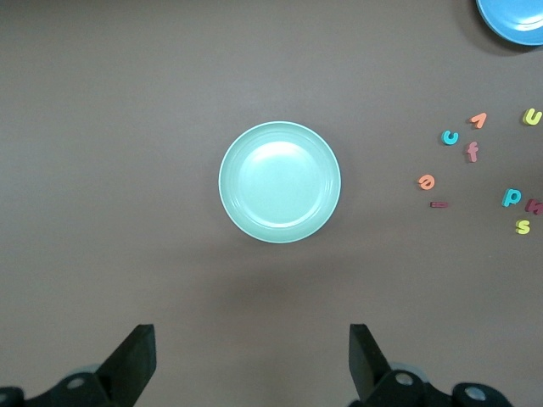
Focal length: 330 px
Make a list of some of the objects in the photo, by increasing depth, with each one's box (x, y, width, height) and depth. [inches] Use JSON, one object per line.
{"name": "blue letter", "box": [441, 130, 18, 16], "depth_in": 21.5}
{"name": "pink letter", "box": [467, 142, 12, 21], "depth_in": 21.6}
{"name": "mint green plate", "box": [219, 121, 122, 122], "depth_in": 21.7}
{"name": "orange letter", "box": [418, 175, 17, 15], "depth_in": 21.9}
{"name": "blue letter", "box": [502, 188, 20, 19], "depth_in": 22.2}
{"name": "yellow letter", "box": [516, 220, 14, 15], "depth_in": 22.4}

